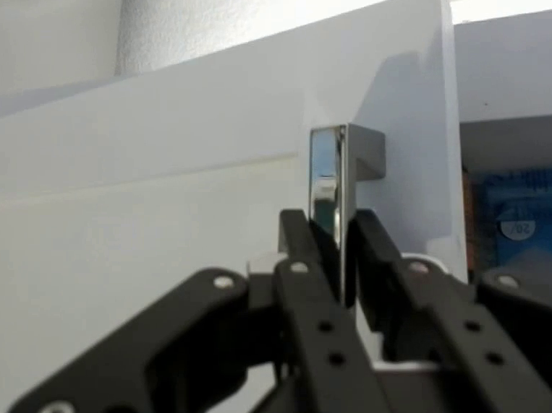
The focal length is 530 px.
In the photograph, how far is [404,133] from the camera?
19.5 centimetres

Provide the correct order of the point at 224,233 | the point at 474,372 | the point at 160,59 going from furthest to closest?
the point at 160,59, the point at 224,233, the point at 474,372

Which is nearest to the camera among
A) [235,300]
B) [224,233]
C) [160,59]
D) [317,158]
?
[235,300]

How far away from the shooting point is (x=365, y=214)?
16.4cm

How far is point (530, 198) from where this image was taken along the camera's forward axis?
0.368m

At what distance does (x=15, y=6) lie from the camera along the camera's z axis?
50.6cm

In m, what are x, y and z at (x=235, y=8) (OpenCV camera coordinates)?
(-0.056, -0.275, 0.722)

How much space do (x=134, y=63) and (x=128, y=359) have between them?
0.702 meters

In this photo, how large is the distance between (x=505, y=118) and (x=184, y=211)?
168 millimetres

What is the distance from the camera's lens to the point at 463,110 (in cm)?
28.5

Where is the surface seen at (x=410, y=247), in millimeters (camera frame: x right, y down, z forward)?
(45, 14, 185)

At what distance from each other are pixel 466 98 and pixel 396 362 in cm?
19.6

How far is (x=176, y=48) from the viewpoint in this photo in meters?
0.727

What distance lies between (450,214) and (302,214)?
54 mm

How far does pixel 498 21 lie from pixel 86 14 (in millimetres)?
509

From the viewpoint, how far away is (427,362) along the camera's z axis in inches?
4.18

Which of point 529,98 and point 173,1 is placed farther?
point 173,1

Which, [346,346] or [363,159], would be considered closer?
[346,346]

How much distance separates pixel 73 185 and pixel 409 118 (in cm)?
18.7

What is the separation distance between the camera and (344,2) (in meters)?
0.677

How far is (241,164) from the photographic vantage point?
23.4 cm

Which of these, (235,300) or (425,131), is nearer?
(235,300)

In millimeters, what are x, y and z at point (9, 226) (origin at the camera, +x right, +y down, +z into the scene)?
(-165, 12, 317)
